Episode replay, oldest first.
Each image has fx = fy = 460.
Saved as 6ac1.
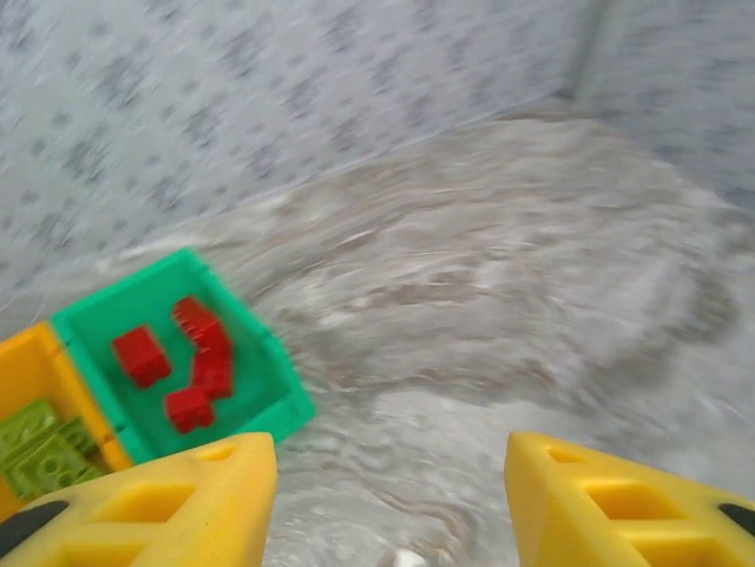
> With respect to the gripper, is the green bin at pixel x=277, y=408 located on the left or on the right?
Left
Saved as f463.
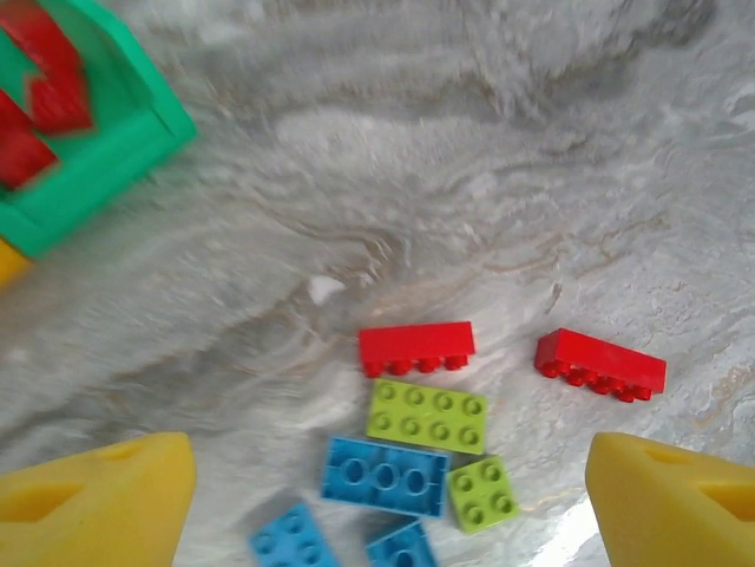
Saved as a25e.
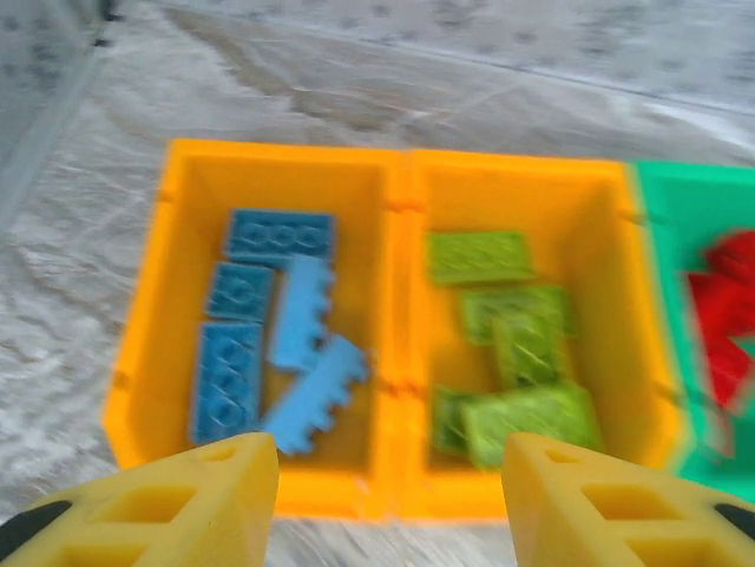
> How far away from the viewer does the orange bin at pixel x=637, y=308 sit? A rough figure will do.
About 216 millimeters
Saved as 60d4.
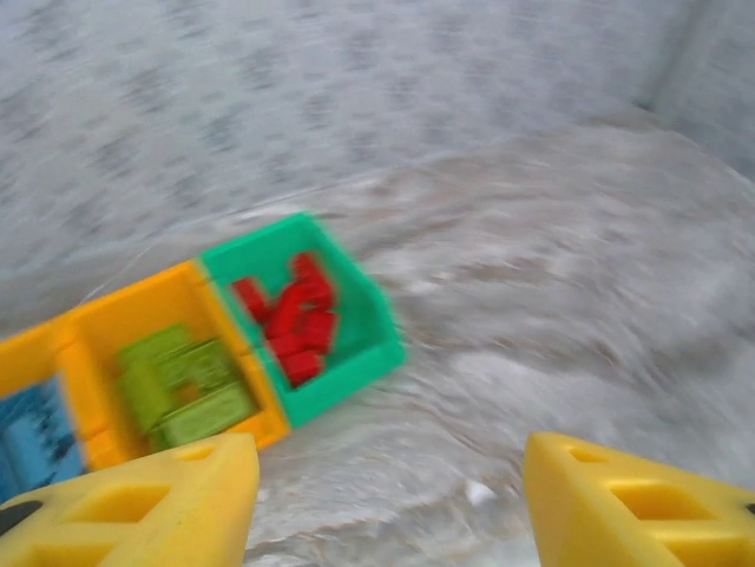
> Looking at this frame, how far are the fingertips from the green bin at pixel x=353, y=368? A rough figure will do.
About 316 millimeters
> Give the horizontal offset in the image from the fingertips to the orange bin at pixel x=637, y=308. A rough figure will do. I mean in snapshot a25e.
117 millimeters to the right
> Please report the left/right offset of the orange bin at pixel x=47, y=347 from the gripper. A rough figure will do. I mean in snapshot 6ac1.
252 millimeters to the left
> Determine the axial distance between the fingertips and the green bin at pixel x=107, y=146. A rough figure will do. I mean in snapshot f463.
About 199 millimeters
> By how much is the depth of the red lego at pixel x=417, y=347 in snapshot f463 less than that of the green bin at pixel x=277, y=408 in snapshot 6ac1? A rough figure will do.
99 millimeters
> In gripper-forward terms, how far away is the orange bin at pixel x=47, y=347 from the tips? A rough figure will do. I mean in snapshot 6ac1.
About 213 millimeters
